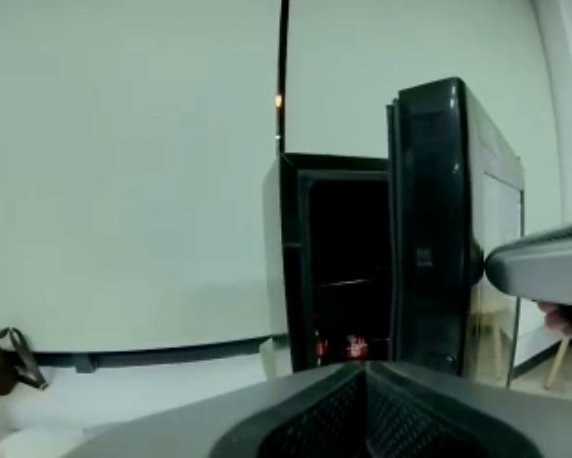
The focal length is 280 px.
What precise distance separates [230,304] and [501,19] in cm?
209.3

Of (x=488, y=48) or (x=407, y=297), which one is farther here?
(x=488, y=48)

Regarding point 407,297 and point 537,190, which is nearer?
point 407,297

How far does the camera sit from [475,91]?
1.089m

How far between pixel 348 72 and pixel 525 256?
3.637 ft

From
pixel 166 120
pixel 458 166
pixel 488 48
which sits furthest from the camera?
pixel 488 48

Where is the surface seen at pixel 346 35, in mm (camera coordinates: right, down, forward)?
(213, -798, 989)

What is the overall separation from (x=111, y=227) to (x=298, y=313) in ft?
2.803

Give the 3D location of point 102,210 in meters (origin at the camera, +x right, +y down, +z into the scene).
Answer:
(-0.627, -0.061, 0.908)

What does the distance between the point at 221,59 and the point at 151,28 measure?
0.287 m

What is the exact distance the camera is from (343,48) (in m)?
0.994

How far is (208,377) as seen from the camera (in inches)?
38.78

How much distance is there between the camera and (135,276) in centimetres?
94.1

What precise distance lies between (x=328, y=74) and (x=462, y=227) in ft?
3.521

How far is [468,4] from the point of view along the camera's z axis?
41.31 inches

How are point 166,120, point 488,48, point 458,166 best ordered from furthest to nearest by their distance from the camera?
point 488,48, point 166,120, point 458,166

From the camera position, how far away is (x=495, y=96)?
43.63 inches

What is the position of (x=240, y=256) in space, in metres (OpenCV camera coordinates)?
(-0.162, 0.096, 0.991)

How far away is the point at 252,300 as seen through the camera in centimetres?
100.7

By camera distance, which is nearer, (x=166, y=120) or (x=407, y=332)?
(x=407, y=332)

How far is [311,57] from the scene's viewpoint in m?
0.985

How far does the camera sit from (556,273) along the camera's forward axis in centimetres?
9.6

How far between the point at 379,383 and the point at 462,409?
3.5 centimetres
